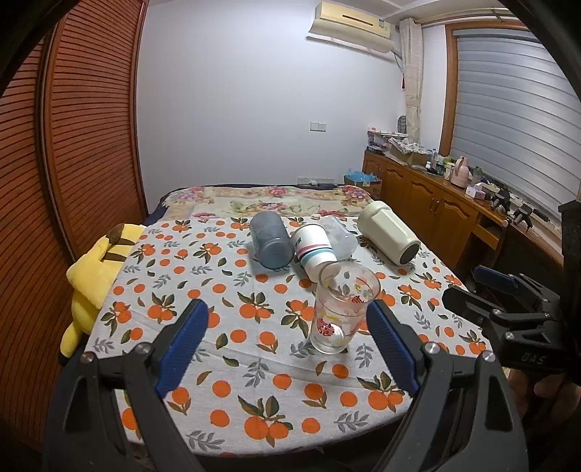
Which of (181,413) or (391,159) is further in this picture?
(391,159)

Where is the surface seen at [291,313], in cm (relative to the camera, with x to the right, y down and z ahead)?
(0.4, 10.3, 30.5)

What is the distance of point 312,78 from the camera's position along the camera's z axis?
1.794 m

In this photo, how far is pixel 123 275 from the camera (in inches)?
12.39

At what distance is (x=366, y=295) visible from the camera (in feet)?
0.675

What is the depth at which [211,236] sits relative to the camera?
459 millimetres

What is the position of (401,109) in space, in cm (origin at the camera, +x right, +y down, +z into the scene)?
(137.1, -158.4, 209.0)

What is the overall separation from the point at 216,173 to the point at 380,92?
2036mm

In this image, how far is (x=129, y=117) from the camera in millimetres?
855

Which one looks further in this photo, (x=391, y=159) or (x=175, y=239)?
(x=391, y=159)

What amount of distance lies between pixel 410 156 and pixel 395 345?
204.8 centimetres

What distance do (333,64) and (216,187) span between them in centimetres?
175.4

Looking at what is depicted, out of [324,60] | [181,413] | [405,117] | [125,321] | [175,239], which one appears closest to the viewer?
[181,413]

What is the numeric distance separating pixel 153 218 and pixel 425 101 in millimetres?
2613

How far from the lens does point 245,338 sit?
262mm

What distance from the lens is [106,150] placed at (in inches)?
27.40

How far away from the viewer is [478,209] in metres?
1.023

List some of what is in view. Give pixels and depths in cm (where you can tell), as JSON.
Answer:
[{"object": "wooden sideboard", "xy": [429, 196], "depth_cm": 147.4}, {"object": "table", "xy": [232, 370], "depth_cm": 22.0}, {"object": "yellow plush toy", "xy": [94, 269]}, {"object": "cream mug", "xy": [389, 232], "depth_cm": 41.3}, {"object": "blue-grey cup", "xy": [271, 240], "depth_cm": 36.1}, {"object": "clear plastic cup", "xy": [340, 236]}]
